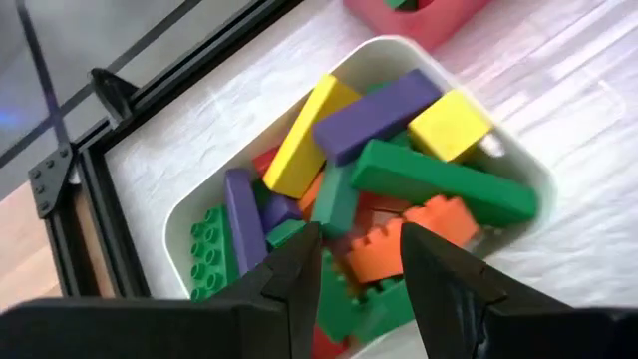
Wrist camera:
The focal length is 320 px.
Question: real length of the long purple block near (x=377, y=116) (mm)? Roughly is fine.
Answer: 75 mm

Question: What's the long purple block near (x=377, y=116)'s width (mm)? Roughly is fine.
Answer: 27 mm

